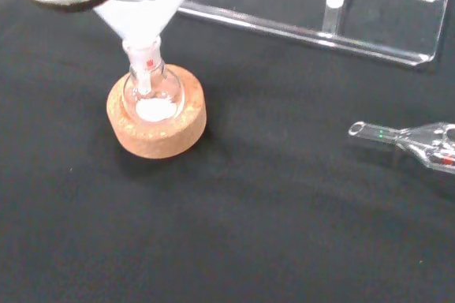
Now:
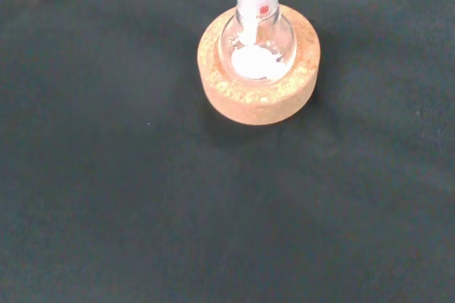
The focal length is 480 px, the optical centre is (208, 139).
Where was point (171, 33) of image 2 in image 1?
[86, 97]
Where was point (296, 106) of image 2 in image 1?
[192, 140]
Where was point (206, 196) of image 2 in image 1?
[124, 220]
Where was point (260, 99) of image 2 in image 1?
[160, 134]
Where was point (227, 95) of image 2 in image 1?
[133, 134]
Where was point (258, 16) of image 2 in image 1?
[146, 69]
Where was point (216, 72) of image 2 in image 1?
[123, 118]
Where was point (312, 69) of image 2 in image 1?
[198, 107]
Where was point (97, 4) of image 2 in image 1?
[21, 82]
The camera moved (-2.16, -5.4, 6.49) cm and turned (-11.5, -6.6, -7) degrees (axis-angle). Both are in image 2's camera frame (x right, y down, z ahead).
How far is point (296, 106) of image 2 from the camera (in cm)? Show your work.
Match in image 1: (192, 140)
Lens distortion: small
With the camera's turn undone = (192, 140) rotated by (11.5, 6.6, 7) degrees = (254, 44)
Parallax in y = 44 - 106 = -62 px
Pixels from centre = 44 - 139 = -95 px
Depth = (focal length * move down - pixels from centre * move ahead) / parallax = (480 * (-5.4) - (-95) * 6.49) / (-62) = (-2592 - (-616.55)) / (-62) = -1975.45 / (-62) = 31.9 cm
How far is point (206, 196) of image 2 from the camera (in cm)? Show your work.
Match in image 1: (124, 220)
Lens distortion: small
With the camera's turn undone = (124, 220) rotated by (11.5, 6.6, 7) degrees = (178, 115)
Parallax in y = 115 - 196 = -81 px
Pixels from centre = 115 - 139 = -24 px
Depth = (focal length * move down - pixels from centre * move ahead) / parallax = (480 * (-5.4) - (-24) * 6.49) / (-81) = (-2592 - (-155.76)) / (-81) = -2436.24 / (-81) = 30.1 cm
